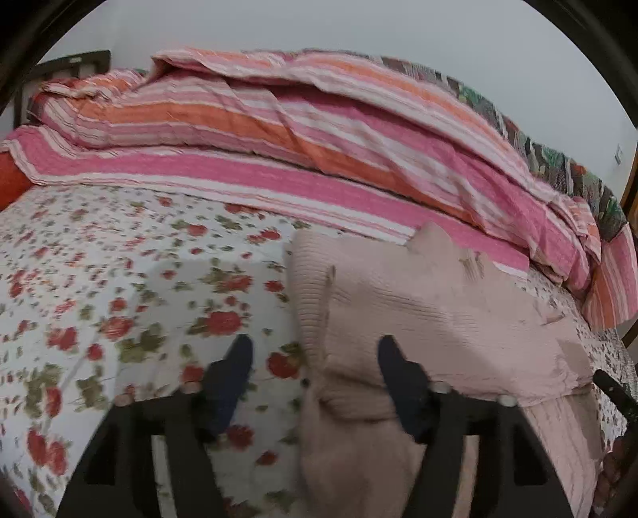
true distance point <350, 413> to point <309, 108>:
33.5 cm.
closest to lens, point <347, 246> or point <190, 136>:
Point <347, 246>.
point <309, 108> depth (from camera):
27.0 cm.
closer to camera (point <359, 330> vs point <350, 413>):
Point <350, 413>.
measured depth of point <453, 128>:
25.9 cm.
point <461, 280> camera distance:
24.4 cm.
